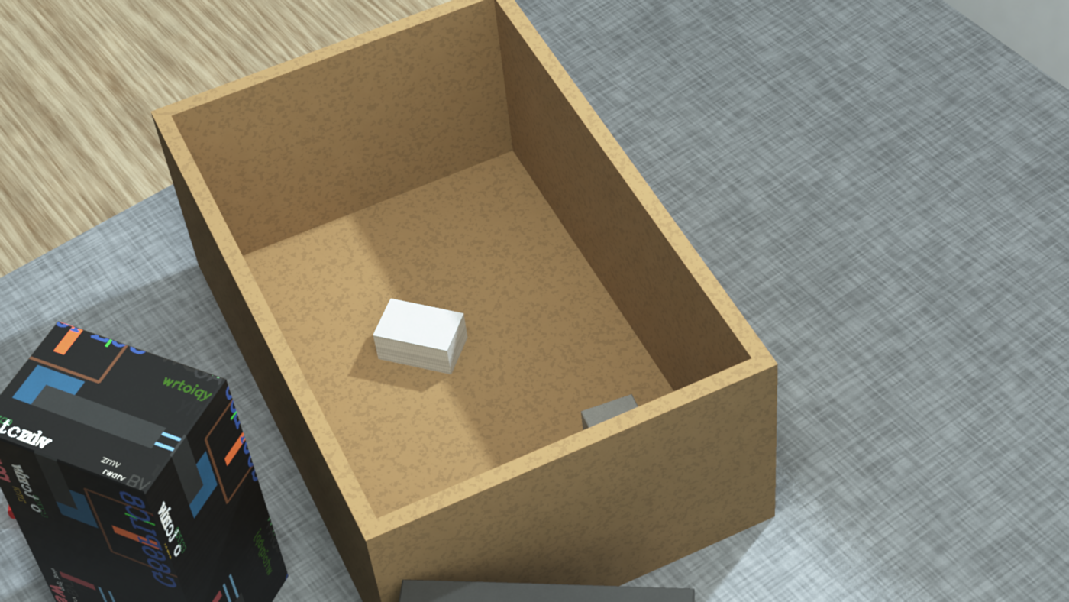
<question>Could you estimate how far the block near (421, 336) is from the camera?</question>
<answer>41.6 inches</answer>
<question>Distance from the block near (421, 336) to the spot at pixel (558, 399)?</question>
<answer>3.1 inches</answer>
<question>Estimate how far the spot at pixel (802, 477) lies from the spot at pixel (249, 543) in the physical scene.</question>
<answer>10.9 inches</answer>
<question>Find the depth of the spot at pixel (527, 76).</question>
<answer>42.4 inches</answer>
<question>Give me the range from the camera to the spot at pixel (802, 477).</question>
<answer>39.6 inches</answer>
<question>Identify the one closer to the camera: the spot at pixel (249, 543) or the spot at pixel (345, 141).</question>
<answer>The spot at pixel (249, 543)</answer>
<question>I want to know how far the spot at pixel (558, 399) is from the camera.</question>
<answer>41.2 inches</answer>
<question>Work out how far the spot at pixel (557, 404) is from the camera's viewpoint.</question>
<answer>41.1 inches</answer>
